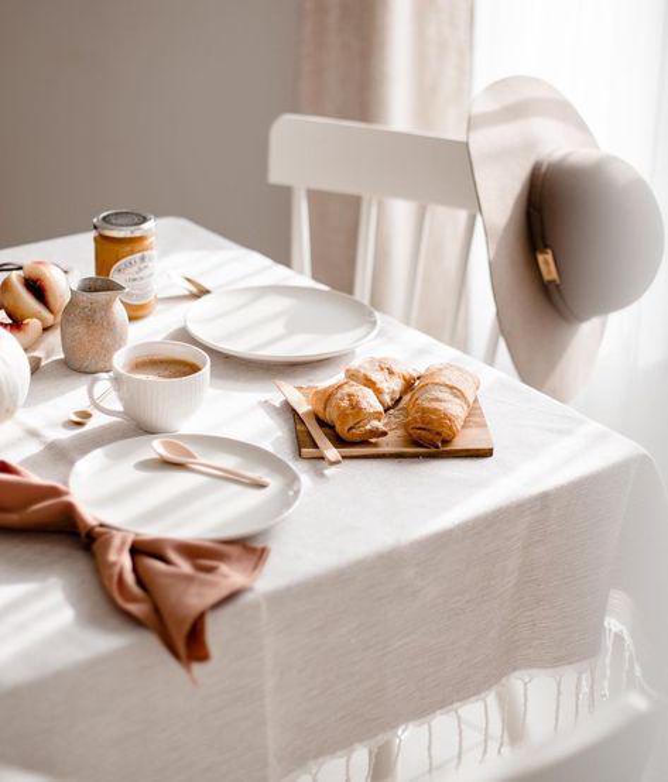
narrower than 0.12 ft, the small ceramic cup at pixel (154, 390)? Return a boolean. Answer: False
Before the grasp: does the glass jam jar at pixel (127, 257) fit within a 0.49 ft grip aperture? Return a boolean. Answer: True
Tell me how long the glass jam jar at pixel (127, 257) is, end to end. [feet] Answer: 0.4 ft
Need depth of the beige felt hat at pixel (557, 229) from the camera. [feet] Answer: 6.7 ft
